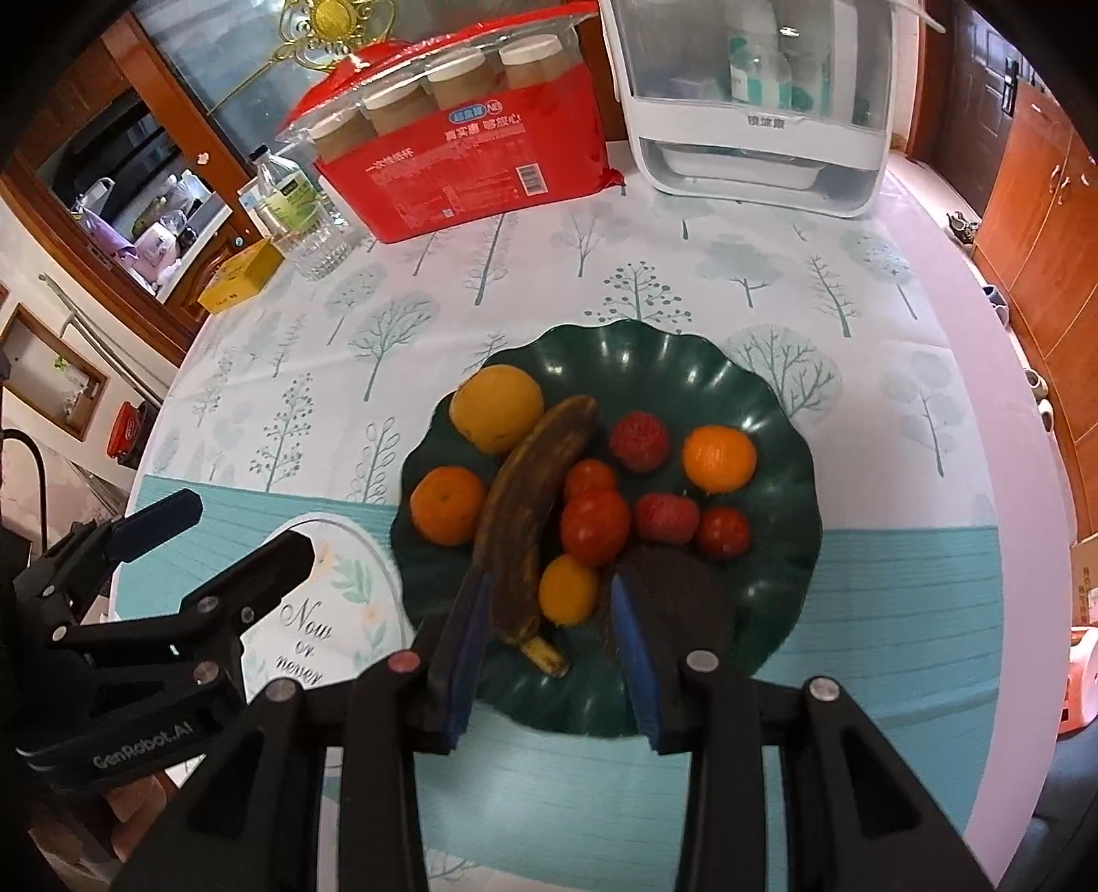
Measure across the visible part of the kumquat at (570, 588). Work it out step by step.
Physical size ≈ 3.2 cm
Edge pixels: (551, 622), (584, 565)
Size in the image = √((584 − 551)² + (622 − 565)²) = 66 px
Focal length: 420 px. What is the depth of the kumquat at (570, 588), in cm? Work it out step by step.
Depth = focal length × physical size ÷ size in the image = 420 × 3.2 ÷ 66 = 20.4 cm
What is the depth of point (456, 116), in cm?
26.8
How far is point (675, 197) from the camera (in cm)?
34.0
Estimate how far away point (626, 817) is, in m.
0.167
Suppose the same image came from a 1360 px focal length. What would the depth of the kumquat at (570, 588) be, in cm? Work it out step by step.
Depth = focal length × physical size ÷ size in the image = 1360 × 3.2 ÷ 66 = 65.9 cm
